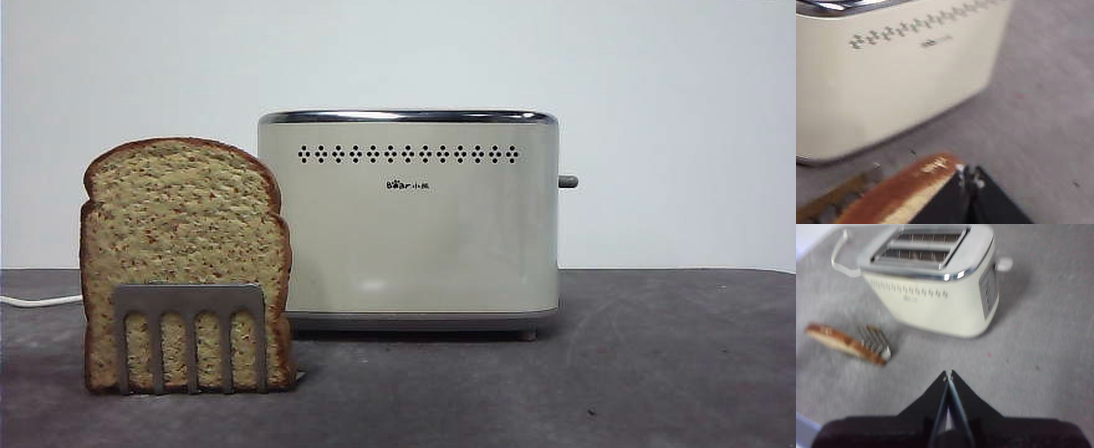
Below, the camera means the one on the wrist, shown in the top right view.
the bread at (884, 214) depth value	28.2 centimetres.
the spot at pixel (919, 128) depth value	52.3 centimetres.
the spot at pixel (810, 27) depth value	35.0 centimetres.
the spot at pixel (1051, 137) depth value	54.8 centimetres.
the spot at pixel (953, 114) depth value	54.9 centimetres.
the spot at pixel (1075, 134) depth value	55.9 centimetres.
